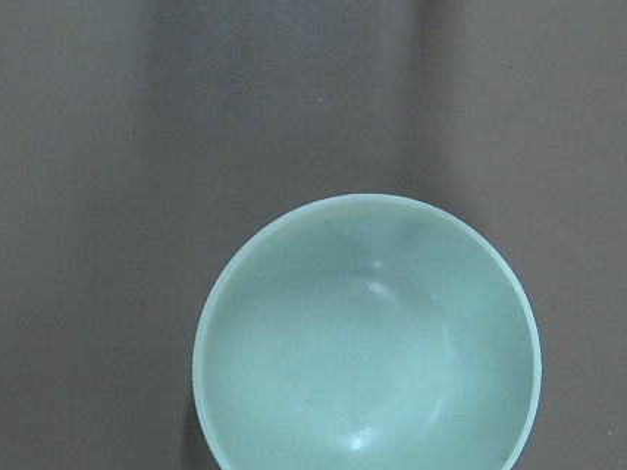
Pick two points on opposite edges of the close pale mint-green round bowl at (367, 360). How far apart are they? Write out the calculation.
Physical size ≈ 13.4 cm
Opposite edges: (193, 370), (539, 370)
Size in the image = 539 - 193 = 346 px
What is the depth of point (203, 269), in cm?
31.2
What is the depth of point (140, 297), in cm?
31.0
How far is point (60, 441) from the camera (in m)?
0.307
